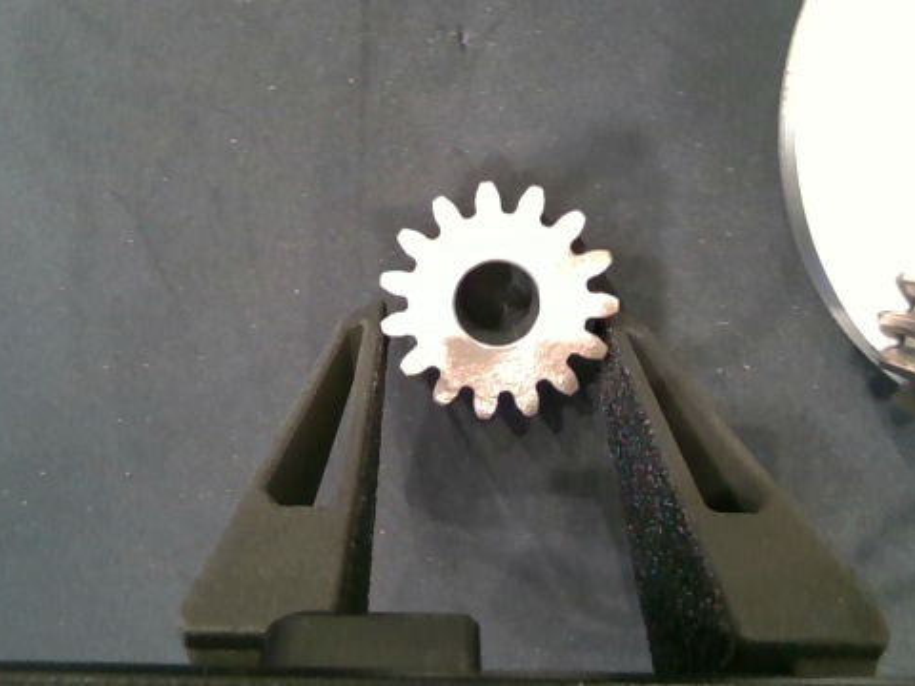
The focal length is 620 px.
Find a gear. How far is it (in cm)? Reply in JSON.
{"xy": [496, 237], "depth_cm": 11.5}
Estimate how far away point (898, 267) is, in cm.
11.9
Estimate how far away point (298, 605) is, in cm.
6.6
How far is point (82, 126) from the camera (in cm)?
13.3
